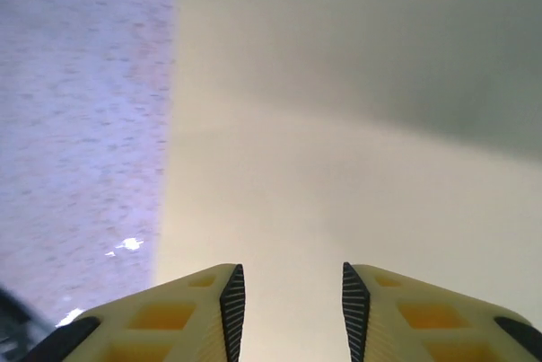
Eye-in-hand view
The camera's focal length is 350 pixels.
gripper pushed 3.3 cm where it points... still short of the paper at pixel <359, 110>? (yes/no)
yes
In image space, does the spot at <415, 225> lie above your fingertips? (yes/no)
Yes.
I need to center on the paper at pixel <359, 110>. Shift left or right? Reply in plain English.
From what I can see, right.
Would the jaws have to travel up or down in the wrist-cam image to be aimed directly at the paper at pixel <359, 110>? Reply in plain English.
In the picture, up.
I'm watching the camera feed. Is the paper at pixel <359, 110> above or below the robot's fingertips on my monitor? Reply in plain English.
In the image, the paper at pixel <359, 110> is above the robot's fingertips.
